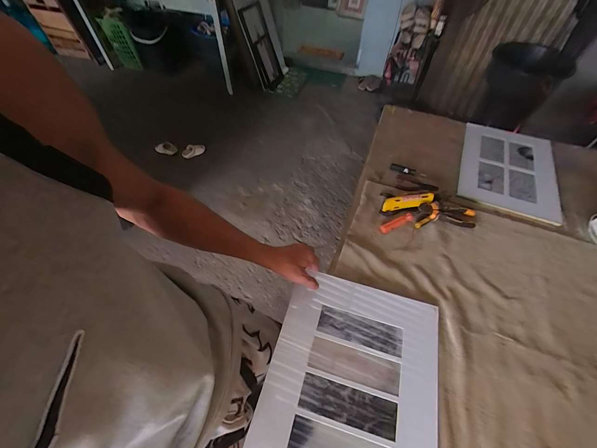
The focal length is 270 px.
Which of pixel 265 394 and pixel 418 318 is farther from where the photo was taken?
pixel 265 394

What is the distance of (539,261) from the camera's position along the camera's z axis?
62.1 centimetres

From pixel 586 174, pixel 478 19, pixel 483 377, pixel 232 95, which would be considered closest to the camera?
pixel 483 377

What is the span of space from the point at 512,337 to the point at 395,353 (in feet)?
0.789

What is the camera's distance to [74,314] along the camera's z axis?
0.574ft

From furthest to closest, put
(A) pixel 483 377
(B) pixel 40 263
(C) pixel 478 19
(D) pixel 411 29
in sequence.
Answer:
(D) pixel 411 29 > (C) pixel 478 19 > (A) pixel 483 377 > (B) pixel 40 263

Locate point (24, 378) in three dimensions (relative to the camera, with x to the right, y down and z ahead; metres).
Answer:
(-0.155, 0.088, 0.153)

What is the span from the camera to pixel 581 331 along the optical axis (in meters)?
0.537

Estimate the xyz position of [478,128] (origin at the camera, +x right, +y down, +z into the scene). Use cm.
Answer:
(60.3, -32.0, 90.3)

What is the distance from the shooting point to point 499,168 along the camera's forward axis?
0.787 m

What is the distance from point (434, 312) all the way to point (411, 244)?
0.540 ft

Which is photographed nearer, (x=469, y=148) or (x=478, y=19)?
(x=469, y=148)

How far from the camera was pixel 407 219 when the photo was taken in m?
0.679

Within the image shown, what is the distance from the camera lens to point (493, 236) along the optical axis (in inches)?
26.13

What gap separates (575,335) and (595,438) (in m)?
0.168

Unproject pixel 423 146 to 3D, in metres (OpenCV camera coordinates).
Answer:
(0.373, -0.230, 0.804)

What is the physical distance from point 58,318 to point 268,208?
1.562m

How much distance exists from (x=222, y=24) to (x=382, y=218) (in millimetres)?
2422

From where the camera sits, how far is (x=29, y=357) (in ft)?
0.506

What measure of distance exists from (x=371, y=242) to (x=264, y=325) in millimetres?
312

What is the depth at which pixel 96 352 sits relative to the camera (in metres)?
0.194

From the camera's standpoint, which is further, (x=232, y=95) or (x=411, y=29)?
(x=232, y=95)

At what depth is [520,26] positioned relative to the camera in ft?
5.741
